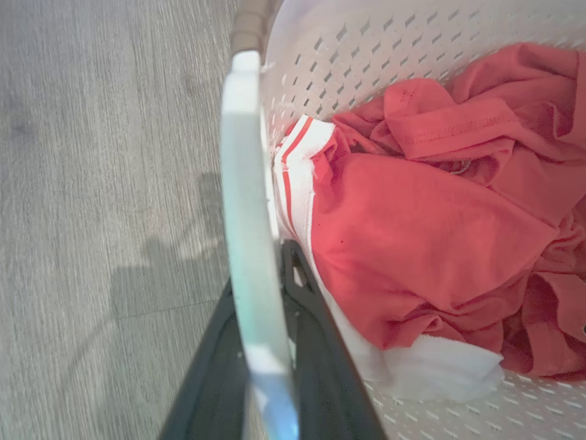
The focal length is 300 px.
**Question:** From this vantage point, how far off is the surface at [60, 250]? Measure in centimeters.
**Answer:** 22.2 centimeters.

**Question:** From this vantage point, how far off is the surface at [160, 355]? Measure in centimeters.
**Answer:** 22.9 centimeters.

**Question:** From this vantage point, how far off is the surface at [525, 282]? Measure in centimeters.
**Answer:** 17.6 centimeters.

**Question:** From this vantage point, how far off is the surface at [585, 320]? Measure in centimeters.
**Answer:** 17.3 centimeters.

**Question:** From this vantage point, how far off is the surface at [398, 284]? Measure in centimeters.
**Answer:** 16.8 centimeters.

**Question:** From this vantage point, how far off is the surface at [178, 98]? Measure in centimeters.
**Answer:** 24.1 centimeters.

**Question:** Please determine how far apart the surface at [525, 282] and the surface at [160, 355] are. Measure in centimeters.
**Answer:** 25.3 centimeters.

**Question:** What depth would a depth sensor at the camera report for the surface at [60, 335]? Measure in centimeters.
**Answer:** 21.9 centimeters.

